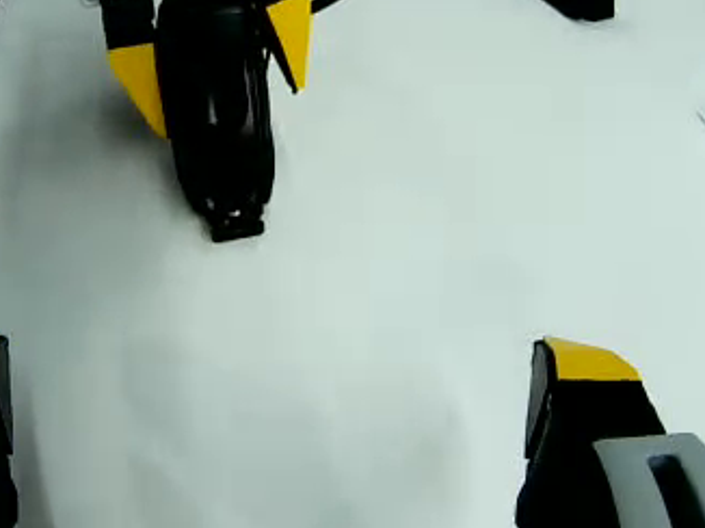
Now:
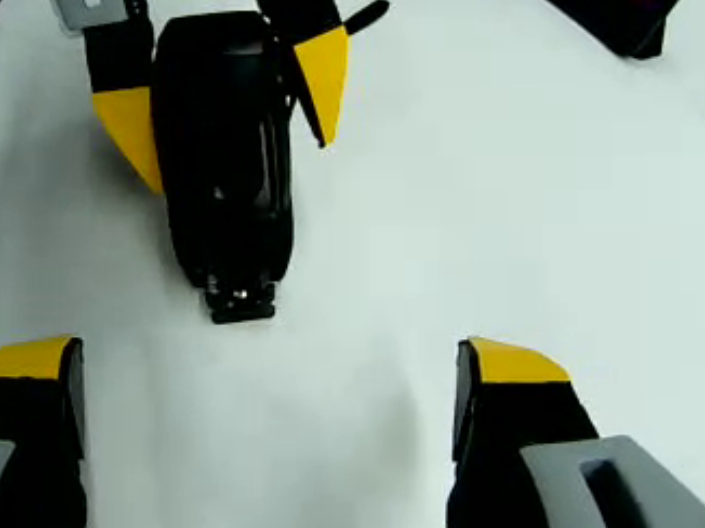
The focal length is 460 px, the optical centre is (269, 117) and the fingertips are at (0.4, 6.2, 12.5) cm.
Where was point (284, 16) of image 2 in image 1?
out of view
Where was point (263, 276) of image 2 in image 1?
[252, 197]
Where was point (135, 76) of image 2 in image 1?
[141, 35]
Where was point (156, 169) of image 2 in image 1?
[160, 110]
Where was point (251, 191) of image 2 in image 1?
[239, 121]
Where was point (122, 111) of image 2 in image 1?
[132, 63]
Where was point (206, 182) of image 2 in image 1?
[202, 109]
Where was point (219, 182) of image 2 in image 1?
[213, 106]
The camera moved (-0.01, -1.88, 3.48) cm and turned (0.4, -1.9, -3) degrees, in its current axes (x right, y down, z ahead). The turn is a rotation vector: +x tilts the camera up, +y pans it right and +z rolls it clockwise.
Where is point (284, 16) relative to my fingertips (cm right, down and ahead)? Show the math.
In image 1: out of view, so can't triangulate
Depth ≈ 16.1 cm
Right of the camera = (x - centre x) · depth / focal length = (284 - 269) · 16.1 / 460 = 0.5 cm
Down from the camera = (y - centre y) · depth / focal length = (16 - 117) · 16.1 / 460 = -3.5 cm
From the fingertips = (right, down, depth) - fingertips = (0.5, -3.5, 16.1) - (0.4, 6.2, 12.5) = (0.1, -9.7, 3.6) cm
If I closed now, would that point be between the fingertips? no
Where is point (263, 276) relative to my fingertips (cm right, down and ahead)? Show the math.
In image 1: (252, 197)
Lens distortion: small
Corrected for the turn = (252, 197) rotated by (-0.4, 1.9, 3) degrees = (263, 200)
Shift in y = 200 - 276 = -76 px
Pixels from centre = 200 - 117 = 83 px
Depth = (focal length · move down - pixels from centre · move ahead) / shift = (460 · (-1.88) - 83 · 3.48) / (-76) = (-864.8 - 288.84) / (-76) = -1153.64 / (-76) = 15.2 cm
Right of the camera ≈ -0.2 cm
Down from the camera ≈ 5.4 cm
From the fingertips = (right, down, depth) - fingertips = (-0.2, 5.4, 15.2) - (0.4, 6.2, 12.5) = (-0.6, -0.8, 2.7) cm
If I closed now, would that point be between the fingertips? no
